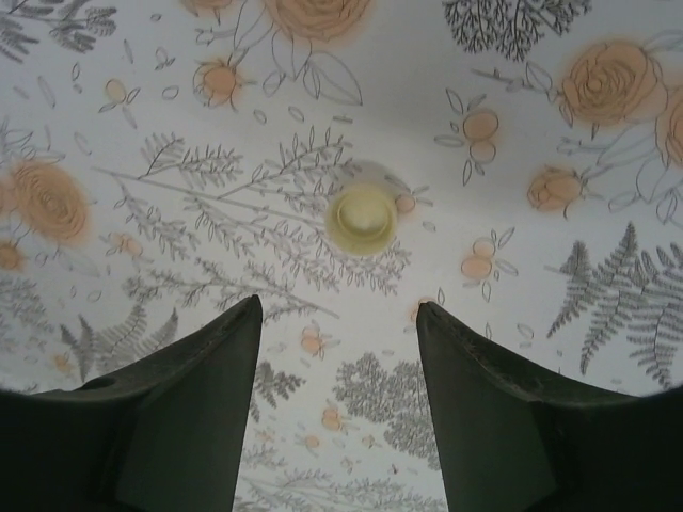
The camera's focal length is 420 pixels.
- How far off is the point at (310, 324) from whoever took this picture in centimeters? Format: JSON
- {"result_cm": 21.8}
- Tell me the distance from the viewpoint to the point at (347, 316). Report lengths in centimeters. Format: JSON
- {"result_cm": 21.0}
- Which is the far one, the point at (618, 213) or the point at (253, 338)? Format: JSON
- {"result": "point at (618, 213)"}
- In this photo, does the point at (574, 97) lie less than 30 cm from the point the shot was taken from? Format: JSON
- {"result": true}
- Kindly provide the distance between the point at (549, 92) and the point at (426, 46). Report lengths in centimeters. Format: JSON
- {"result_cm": 4.6}
- Estimate, in the real 3D scene, the distance from the point at (253, 338) to the point at (310, 324). Report lengths in centimeters. Format: JSON
- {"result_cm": 8.3}
- Please tell me the depth of the point at (549, 92) as seen from the camera. Report lengths in centimeters. Format: JSON
- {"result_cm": 14.7}
